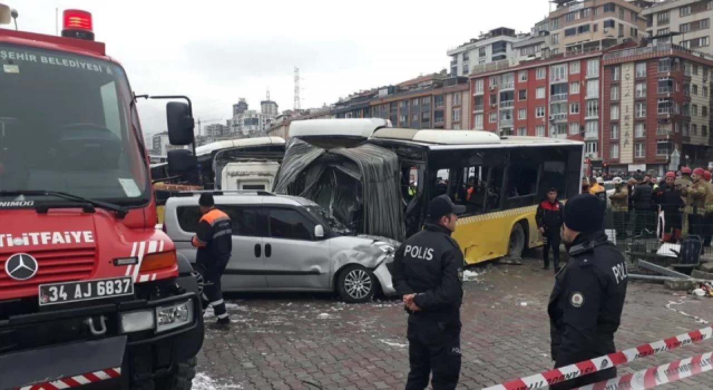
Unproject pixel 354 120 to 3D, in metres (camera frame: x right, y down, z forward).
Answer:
(-0.05, -1.77, 13.64)

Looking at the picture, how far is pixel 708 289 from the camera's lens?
9.60 m

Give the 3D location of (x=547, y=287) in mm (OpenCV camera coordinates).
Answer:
(3521, 1697, 10555)

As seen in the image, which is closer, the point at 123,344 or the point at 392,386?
the point at 123,344

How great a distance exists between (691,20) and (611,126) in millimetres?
23051

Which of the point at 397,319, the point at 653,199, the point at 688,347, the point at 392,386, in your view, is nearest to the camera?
the point at 392,386

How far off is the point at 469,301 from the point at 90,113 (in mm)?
6702

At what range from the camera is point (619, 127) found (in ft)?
213

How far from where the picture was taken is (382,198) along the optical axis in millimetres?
11008

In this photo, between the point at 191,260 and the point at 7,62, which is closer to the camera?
the point at 7,62

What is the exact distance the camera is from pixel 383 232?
1094 centimetres

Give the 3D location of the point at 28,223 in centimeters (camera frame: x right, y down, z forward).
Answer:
(-203, 18, 354)

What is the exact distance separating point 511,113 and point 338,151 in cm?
6714

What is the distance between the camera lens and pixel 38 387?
3191 millimetres

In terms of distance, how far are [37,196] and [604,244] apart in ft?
11.7

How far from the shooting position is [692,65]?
6334cm

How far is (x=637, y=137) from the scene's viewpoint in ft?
209

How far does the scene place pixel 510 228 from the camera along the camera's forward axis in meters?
12.9

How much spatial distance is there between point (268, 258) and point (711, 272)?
790 cm

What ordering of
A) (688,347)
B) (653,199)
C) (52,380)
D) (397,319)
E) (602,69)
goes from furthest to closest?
1. (602,69)
2. (653,199)
3. (397,319)
4. (688,347)
5. (52,380)

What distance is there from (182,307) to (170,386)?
2.23ft

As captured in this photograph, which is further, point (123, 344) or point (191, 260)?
point (191, 260)

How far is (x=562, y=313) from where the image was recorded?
3482 mm
